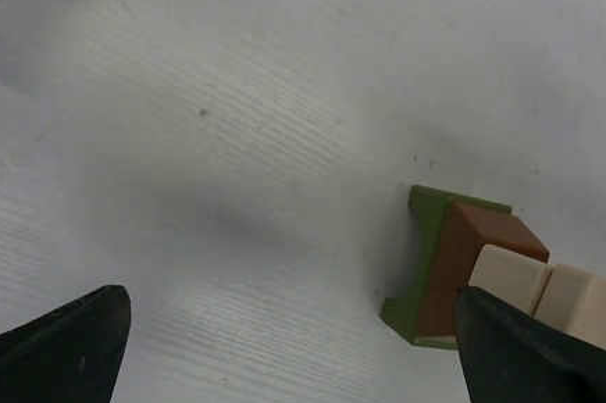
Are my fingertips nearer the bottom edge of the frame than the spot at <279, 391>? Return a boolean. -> False
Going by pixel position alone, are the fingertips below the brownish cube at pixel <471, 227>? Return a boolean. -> True
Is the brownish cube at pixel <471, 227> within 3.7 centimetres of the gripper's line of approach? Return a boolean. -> False
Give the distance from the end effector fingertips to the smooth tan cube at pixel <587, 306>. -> 8 centimetres
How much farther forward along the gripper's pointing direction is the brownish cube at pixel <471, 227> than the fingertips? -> 4 centimetres
